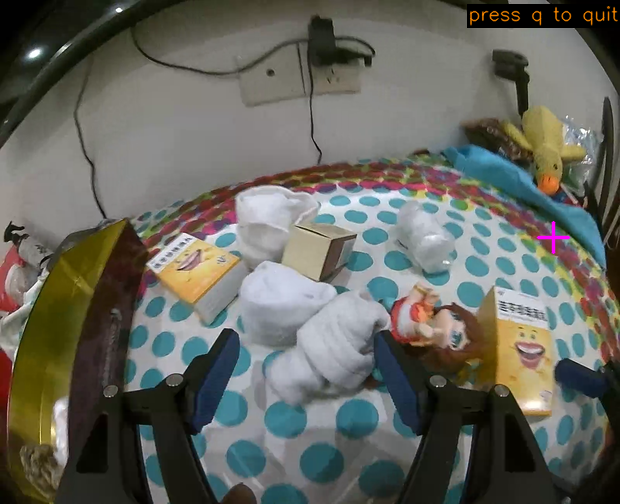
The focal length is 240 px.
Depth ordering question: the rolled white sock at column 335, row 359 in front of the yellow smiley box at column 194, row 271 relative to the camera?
Yes
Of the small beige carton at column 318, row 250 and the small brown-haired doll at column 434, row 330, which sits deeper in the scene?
The small beige carton
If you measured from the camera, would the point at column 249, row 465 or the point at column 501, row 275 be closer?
The point at column 249, row 465
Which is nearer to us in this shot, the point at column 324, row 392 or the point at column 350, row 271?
The point at column 324, row 392
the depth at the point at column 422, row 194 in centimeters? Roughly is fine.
About 26cm
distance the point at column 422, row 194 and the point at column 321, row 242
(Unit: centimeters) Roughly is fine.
About 20cm
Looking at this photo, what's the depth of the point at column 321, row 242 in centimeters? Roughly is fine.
About 14cm
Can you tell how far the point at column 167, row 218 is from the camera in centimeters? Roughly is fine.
About 30cm
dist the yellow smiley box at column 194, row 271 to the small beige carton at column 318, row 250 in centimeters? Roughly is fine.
About 10cm
